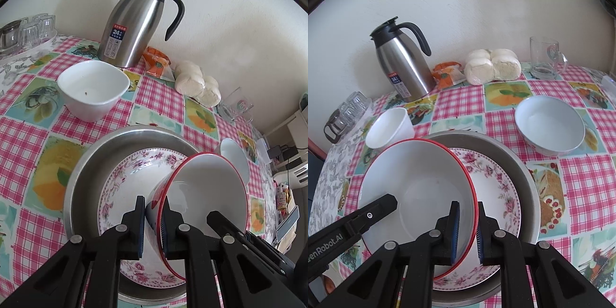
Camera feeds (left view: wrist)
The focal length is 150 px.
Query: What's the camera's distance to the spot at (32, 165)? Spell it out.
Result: Sixteen centimetres.
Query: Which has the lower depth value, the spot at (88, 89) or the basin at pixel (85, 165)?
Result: The basin at pixel (85, 165).
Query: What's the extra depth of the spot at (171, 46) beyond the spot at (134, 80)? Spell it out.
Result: Eight centimetres.
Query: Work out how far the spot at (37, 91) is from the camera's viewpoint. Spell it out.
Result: Twenty centimetres.
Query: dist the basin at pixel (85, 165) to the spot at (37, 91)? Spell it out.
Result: Twenty-three centimetres.
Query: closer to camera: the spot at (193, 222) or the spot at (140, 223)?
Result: The spot at (140, 223).
